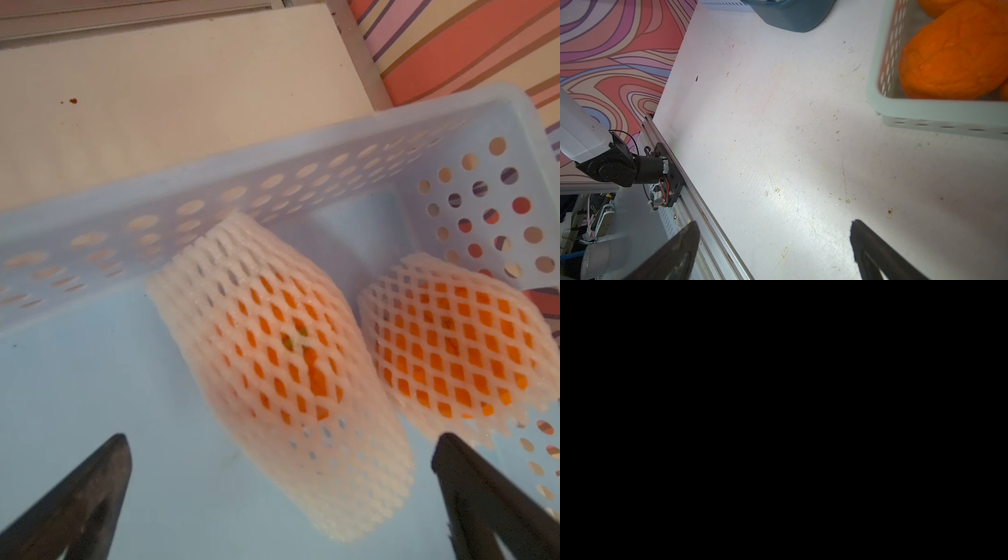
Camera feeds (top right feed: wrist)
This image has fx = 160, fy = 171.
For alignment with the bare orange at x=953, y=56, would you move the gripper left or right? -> right
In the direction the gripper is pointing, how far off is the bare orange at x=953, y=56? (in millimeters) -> 54
